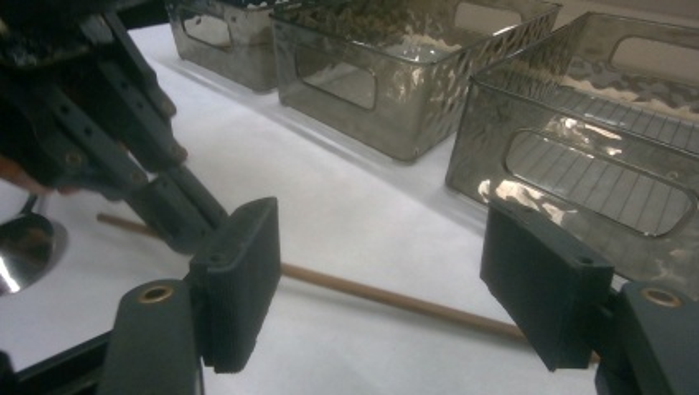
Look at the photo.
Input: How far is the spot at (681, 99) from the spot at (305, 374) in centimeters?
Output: Approx. 41.5 cm
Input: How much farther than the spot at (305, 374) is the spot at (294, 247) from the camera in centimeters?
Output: Approx. 5.3 cm
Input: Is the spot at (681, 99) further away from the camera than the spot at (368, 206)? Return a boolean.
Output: True
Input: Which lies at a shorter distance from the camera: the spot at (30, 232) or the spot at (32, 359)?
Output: The spot at (32, 359)
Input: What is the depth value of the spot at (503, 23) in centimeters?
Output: Approx. 40.7 cm
